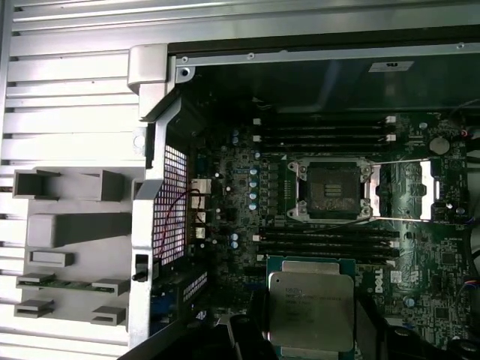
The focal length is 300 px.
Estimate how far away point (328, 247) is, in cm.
32.2
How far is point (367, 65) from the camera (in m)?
0.22
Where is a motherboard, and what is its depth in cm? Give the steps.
Position in the image: (365, 189)
Opposite edges: (192, 228), (464, 230)
Apparent size = sqrt((464 - 192)^2 + (230 - 228)^2) = 272 px
Physical size: about 28.6 cm
Distance = focal length * physical size / apparent size = 300 * 28.6 / 272 = 31.5 cm
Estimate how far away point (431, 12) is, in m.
0.34
